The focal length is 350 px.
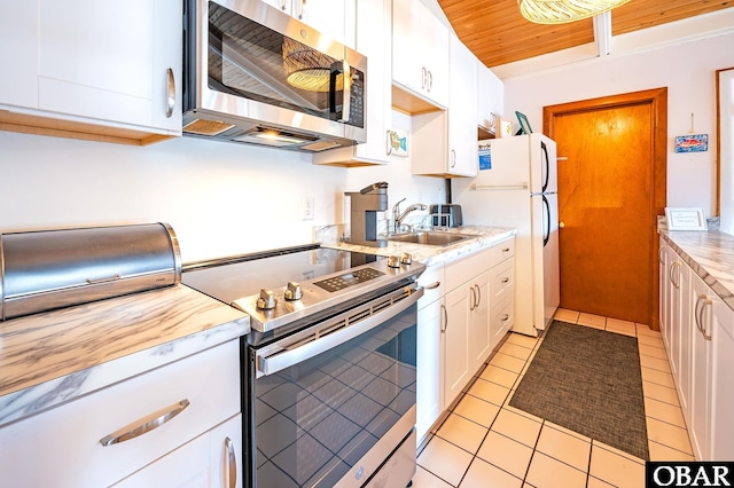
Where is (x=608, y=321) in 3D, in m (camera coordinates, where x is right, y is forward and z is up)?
(2.15, 3.14, -0.69)

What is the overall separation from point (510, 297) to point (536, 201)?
0.76 metres

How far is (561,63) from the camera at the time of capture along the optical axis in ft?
10.4

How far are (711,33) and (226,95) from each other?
3.51 m

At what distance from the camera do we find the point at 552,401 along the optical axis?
6.32 feet

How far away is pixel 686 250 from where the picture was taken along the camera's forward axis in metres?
1.65

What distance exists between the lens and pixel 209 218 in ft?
4.58

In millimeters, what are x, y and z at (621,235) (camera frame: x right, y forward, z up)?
(2232, 3102, 76)

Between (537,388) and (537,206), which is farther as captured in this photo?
(537,206)

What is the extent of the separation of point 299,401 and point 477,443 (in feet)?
3.63

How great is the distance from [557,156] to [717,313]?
2.50 m

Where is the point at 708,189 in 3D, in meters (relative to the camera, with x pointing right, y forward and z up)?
(2.56, 2.65, 0.41)

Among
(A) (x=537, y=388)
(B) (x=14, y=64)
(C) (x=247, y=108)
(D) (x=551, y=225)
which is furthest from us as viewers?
(D) (x=551, y=225)

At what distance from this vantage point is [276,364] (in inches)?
31.9

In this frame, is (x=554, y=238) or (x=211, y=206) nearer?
(x=211, y=206)

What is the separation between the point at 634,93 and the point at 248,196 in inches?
126

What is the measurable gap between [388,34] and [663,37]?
2465 mm

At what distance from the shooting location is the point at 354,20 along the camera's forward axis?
153 centimetres

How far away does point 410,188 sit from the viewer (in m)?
2.62

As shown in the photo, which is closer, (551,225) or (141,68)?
(141,68)

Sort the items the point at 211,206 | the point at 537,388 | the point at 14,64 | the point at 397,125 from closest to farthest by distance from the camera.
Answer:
the point at 14,64, the point at 211,206, the point at 537,388, the point at 397,125

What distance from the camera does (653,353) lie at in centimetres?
249

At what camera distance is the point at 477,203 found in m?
2.95
